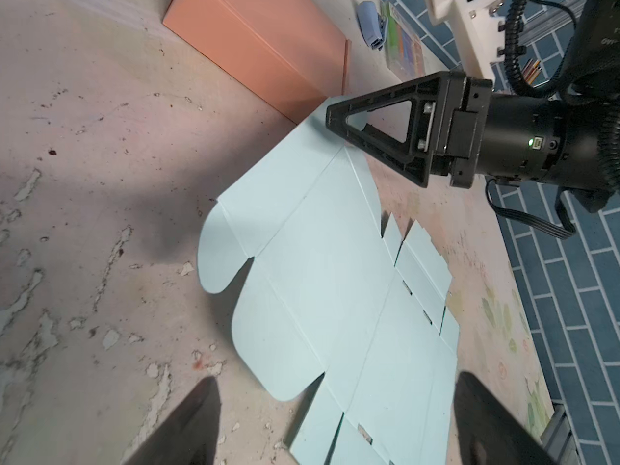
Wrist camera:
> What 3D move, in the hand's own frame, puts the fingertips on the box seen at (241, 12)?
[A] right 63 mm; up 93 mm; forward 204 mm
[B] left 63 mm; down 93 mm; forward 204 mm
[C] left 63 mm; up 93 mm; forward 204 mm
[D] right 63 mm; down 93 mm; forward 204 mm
[C]
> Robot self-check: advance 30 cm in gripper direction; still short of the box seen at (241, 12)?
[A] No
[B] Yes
[A]
